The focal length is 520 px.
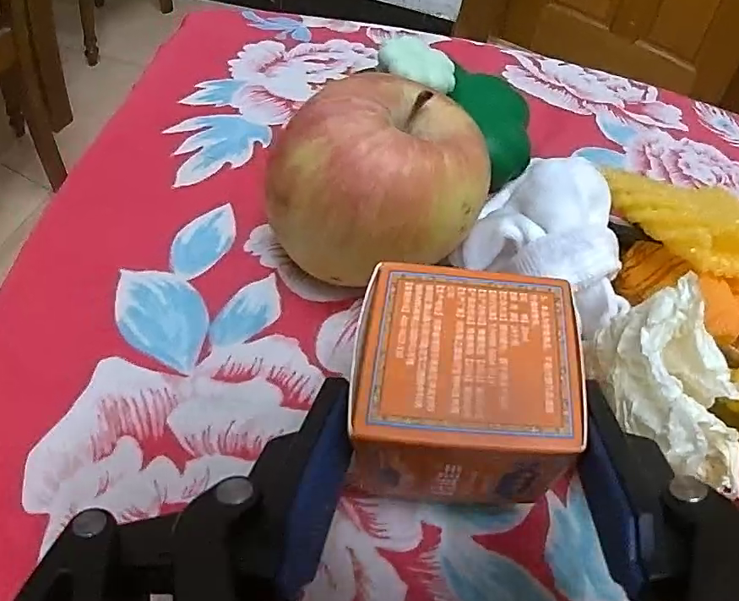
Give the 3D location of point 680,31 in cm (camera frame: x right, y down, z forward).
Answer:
(93.1, -82.9, 123.3)

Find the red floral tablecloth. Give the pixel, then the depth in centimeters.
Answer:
(77,341), 16.2 centimeters

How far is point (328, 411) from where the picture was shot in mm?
106

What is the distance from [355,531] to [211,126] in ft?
0.635

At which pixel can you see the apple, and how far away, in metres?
[378, 178], 0.138 metres

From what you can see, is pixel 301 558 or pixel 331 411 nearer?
pixel 301 558

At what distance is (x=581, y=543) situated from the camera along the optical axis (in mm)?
135

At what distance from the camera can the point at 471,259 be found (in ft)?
0.567

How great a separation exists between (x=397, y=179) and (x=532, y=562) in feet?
0.380

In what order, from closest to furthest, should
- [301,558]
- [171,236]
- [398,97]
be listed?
1. [301,558]
2. [398,97]
3. [171,236]

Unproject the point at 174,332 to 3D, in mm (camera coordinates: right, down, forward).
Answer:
(-67, 12, 169)

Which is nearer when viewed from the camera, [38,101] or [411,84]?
[411,84]

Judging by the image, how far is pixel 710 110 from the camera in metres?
0.321

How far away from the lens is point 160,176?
21.4 cm

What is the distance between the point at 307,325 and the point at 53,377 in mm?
93

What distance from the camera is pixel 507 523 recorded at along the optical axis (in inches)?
5.47

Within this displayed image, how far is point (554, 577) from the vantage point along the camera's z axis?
12.9 centimetres

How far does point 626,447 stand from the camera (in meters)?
0.086
